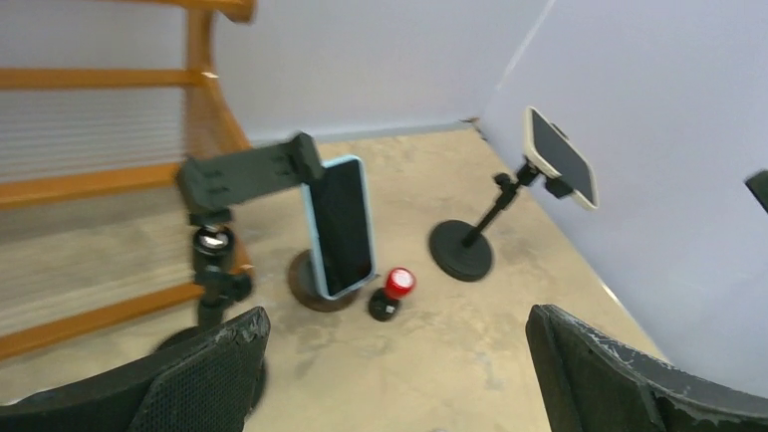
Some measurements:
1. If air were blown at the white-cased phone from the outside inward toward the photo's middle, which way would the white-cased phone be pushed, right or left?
left
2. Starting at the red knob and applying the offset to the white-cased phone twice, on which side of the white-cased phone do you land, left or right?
right
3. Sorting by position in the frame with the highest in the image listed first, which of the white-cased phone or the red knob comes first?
the white-cased phone
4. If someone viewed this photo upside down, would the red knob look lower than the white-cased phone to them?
no
